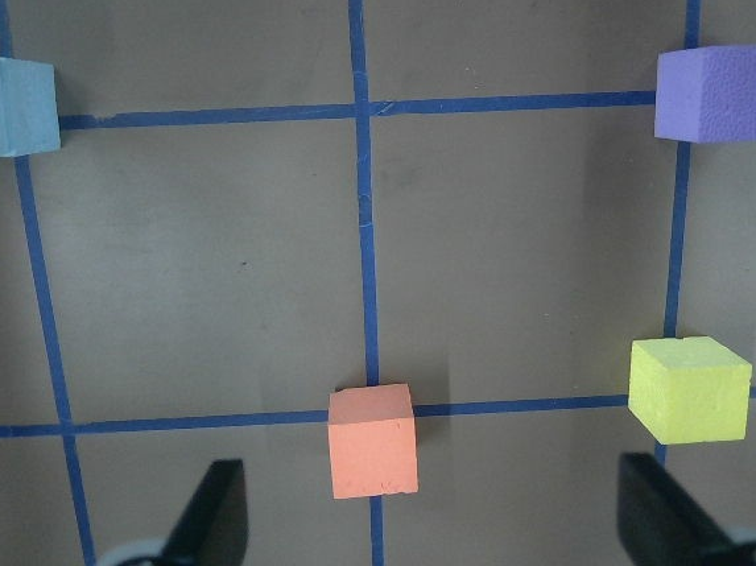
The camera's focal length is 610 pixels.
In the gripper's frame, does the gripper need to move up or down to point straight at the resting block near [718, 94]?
up
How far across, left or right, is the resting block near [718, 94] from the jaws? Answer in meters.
right 0.198m
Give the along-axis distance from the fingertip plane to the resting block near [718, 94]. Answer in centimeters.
24.1cm
